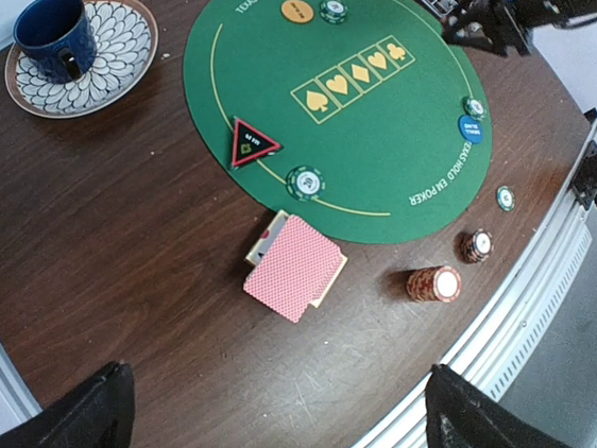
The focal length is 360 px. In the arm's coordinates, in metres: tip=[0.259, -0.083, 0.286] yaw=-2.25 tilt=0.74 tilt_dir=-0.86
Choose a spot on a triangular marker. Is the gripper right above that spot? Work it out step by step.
Triangular marker: pixel (254, 144)
Spot straight below the gripper: (232, 332)
Gap right in the image ~ 0.016 m
Gap up in the image ~ 0.207 m
Image right, in the arm's axes = (cos(yaw), sin(yaw)) = (cos(-2.25), sin(-2.25)) = (-0.628, -0.778)
Image up, in the arm's axes = (-sin(yaw), cos(yaw)) = (0.778, -0.628)
Move = gap right * image right + gap up * image up = 0.016 * (-0.628, -0.778) + 0.207 * (0.778, -0.628) = (0.151, -0.142) m
New position = tip + move = (0.259, -0.083) + (0.151, -0.142) = (0.410, -0.225) m
Length of the move = sqrt(0.151**2 + (-0.142)**2) = 0.207 m
Lined up (within 0.02 m)? 0.207 >= 0.02, so no
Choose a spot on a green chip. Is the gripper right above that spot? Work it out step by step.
Green chip: pixel (305, 183)
Spot straight below the gripper: (232, 332)
Gap right in the image ~ 0.077 m
Gap up in the image ~ 0.166 m
Image right, in the arm's axes = (cos(yaw), sin(yaw)) = (cos(-2.25), sin(-2.25)) = (-0.628, -0.778)
Image up, in the arm's axes = (-sin(yaw), cos(yaw)) = (0.778, -0.628)
Move = gap right * image right + gap up * image up = 0.077 * (-0.628, -0.778) + 0.166 * (0.778, -0.628) = (0.081, -0.164) m
New position = tip + move = (0.259, -0.083) + (0.081, -0.164) = (0.340, -0.247) m
Length of the move = sqrt(0.081**2 + (-0.164)**2) = 0.183 m
Lined up (within 0.02 m)? 0.183 >= 0.02, so no
